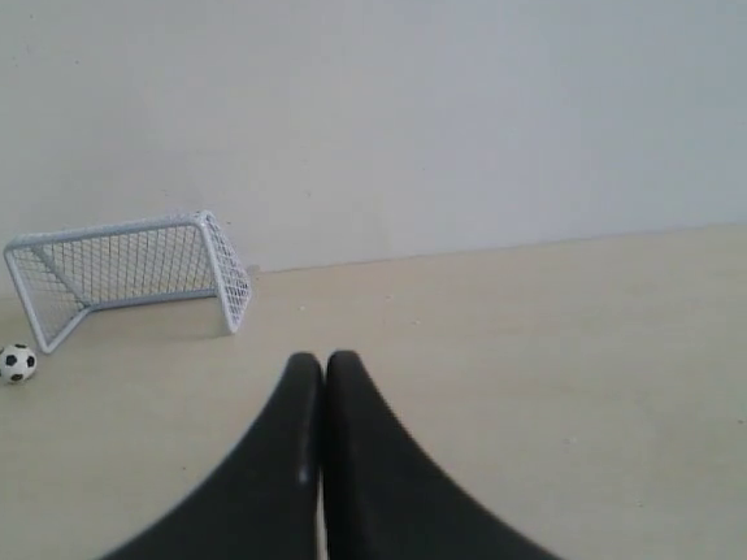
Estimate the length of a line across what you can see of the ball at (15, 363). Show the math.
Actual size ≈ 3.6 cm
Edge pixels: (15, 344), (15, 382)
Size in pixels = 382 - 344 = 38 px
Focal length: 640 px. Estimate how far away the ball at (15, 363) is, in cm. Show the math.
Depth = focal length * actual size / size in pixels = 640 * 3.6 / 38 = 60.6 cm
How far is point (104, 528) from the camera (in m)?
0.422
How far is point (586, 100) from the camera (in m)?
0.608
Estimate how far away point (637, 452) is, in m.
0.396
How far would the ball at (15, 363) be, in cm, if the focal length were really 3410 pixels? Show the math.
Depth = focal length * actual size / size in pixels = 3410 * 3.6 / 38 = 323.1 cm
